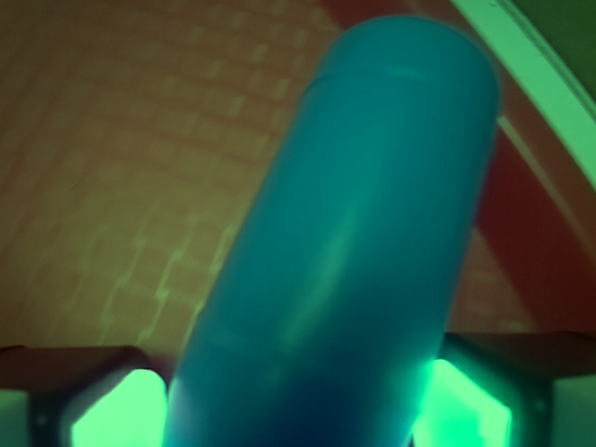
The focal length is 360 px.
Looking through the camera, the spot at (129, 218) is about 9.6 centimeters away.
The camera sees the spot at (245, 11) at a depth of 11.6 centimeters.
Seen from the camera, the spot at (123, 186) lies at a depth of 9.8 centimeters.
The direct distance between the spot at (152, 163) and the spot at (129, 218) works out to 1.7 centimeters.
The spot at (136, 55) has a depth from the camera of 10.8 centimeters.
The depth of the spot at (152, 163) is 10.0 centimeters.
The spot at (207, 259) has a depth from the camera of 9.5 centimeters.
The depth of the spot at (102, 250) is 9.3 centimeters.
